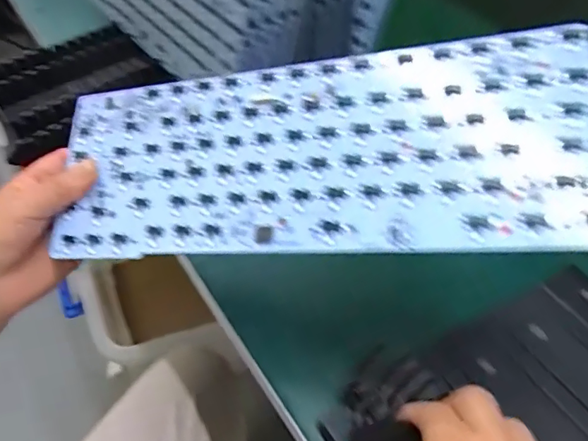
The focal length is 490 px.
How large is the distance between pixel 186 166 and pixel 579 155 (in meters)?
0.206

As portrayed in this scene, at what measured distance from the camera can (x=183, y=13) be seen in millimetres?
473

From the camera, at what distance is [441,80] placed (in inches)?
11.36

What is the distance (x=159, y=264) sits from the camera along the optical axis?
1104 mm

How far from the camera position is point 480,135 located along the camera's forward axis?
0.273 m

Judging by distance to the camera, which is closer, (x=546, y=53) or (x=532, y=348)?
(x=546, y=53)

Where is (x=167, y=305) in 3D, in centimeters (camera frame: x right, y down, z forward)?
(-30.7, 20.5, 115.8)

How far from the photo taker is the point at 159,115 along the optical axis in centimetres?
32.2

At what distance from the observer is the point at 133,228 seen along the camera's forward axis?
295mm

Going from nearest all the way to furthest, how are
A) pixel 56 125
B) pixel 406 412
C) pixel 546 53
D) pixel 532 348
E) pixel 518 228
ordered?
1. pixel 518 228
2. pixel 546 53
3. pixel 406 412
4. pixel 532 348
5. pixel 56 125

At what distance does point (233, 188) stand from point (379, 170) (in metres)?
0.083

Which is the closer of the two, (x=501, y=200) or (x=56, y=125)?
(x=501, y=200)

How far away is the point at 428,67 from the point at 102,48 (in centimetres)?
39.7

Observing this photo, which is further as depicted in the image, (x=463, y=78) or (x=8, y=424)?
(x=8, y=424)

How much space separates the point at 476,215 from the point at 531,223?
2.4cm

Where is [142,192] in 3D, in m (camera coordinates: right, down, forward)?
(-0.098, -0.018, 0.305)

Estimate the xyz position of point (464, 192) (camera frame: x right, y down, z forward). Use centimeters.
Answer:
(8.4, -1.4, 26.4)

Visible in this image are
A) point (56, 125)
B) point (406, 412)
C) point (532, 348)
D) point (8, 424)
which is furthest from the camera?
point (8, 424)

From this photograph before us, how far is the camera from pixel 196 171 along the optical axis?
0.301m

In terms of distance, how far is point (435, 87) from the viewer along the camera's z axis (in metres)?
0.287

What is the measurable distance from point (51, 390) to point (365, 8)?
78.0 centimetres

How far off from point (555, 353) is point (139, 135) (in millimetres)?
337

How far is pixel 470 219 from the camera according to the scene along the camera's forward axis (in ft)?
0.848
